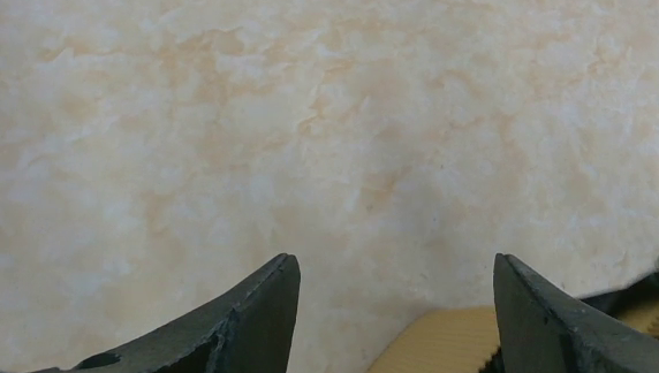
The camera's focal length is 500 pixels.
1. Can you tell if pixel (91,313) is more than 900 mm away from the camera? (Y/N)
N
2. Which one is less deep in the scene, pixel (595,27) or pixel (282,196)?
Pixel (282,196)
3. Is pixel (55,225) located more distant from the camera compared to pixel (574,141)? (Y/N)
N
4. Do you think pixel (136,229) or pixel (415,35) is closer to the camera?
Pixel (136,229)
5. How much is the distance from pixel (282,196) to pixel (55,225)?
180 mm
6. If I drew a straight line from pixel (415,35) to pixel (595,27), how long would it be?
238 mm
